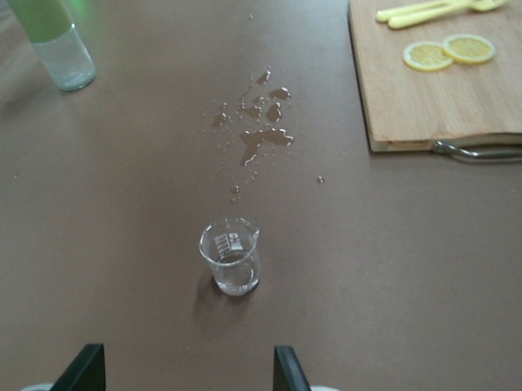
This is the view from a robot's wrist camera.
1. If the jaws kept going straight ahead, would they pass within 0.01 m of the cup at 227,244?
nope
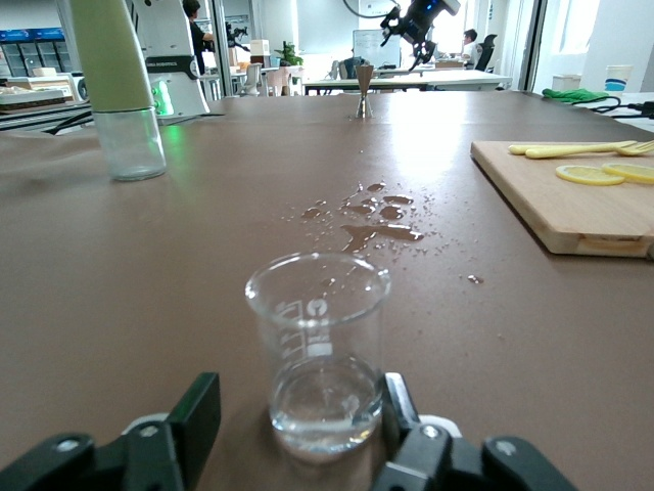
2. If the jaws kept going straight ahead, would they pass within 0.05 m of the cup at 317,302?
yep
